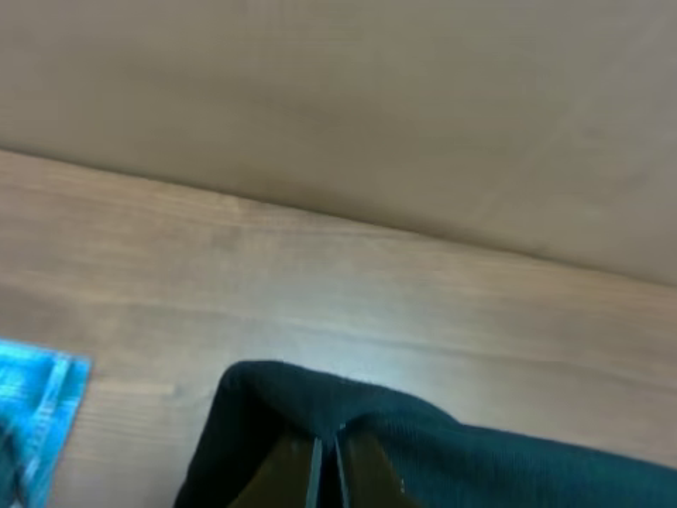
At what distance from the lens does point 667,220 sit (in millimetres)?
576

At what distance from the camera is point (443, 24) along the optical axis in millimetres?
376

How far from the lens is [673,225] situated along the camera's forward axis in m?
0.584

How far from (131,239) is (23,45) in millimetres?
223

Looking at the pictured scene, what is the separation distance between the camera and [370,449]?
6.8 centimetres

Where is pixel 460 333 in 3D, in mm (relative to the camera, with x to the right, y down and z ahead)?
(158, 104, 599)

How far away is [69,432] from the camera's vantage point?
1.429 feet

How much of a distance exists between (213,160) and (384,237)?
0.249 metres

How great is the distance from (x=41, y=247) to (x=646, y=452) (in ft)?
2.558

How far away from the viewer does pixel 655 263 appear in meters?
0.664

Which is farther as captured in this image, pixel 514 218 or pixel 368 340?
pixel 514 218

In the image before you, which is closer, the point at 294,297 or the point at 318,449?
the point at 318,449

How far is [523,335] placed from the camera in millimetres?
622

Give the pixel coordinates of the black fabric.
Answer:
(514, 459)

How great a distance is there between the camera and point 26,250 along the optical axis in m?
0.509

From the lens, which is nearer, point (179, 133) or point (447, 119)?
point (447, 119)

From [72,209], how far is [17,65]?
0.166 metres

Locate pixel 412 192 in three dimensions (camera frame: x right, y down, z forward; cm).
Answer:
(9.1, -7.6, 57.2)
